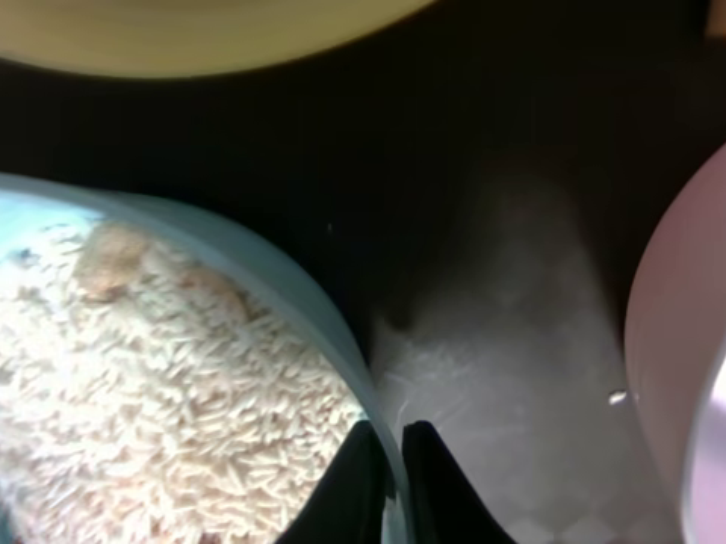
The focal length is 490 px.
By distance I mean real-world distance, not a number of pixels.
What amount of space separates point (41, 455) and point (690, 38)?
0.561 ft

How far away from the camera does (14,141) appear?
0.335 ft

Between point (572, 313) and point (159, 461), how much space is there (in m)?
0.106

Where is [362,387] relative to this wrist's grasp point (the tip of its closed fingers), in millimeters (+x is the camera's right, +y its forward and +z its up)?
(-4, 16, 8)

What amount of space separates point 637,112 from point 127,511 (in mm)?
150

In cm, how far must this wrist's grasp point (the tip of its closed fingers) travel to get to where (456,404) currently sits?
2.9

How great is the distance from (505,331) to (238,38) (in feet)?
0.270

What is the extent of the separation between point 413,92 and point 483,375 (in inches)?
2.56

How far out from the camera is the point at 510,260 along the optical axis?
4.13 inches

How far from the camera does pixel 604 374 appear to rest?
4.45 inches

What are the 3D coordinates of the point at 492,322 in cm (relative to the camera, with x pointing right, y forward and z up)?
(2.9, 11.0, -1.1)

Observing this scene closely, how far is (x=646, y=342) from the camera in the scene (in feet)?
0.338

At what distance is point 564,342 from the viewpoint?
4.36 inches

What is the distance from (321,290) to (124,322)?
1.83 inches

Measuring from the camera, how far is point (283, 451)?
119mm

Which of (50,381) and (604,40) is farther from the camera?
(50,381)

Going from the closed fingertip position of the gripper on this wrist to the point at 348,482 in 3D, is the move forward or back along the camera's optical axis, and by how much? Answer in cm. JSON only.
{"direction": "back", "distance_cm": 2.5}

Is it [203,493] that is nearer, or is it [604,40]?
[604,40]

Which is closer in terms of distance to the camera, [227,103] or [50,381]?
[227,103]

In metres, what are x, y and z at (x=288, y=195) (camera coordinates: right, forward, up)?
(-0.015, 0.103, 0.016)

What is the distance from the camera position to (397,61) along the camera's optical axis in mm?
93

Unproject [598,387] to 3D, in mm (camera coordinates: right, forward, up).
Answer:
(56, 114, -28)

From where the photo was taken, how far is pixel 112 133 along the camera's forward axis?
10.0cm

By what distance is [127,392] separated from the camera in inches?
4.70

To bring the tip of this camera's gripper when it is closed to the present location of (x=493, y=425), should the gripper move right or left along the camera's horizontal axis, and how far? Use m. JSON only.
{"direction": "right", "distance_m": 0.028}
